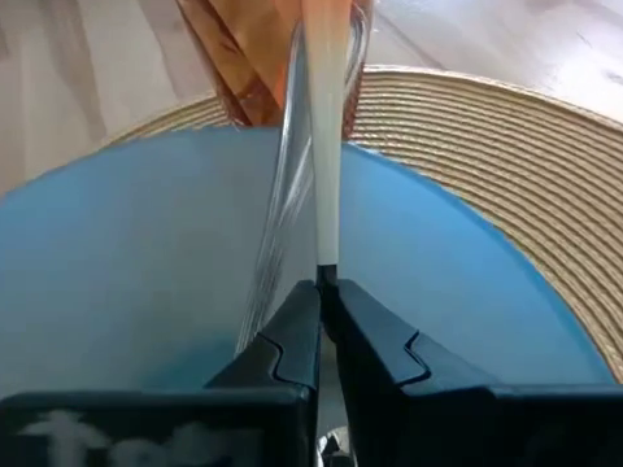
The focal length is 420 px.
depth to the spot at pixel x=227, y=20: 5.6 in
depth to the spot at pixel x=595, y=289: 6.2 in
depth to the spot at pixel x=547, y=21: 10.2 in
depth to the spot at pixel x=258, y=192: 5.1 in
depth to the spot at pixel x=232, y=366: 2.5 in
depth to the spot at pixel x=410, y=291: 4.3 in
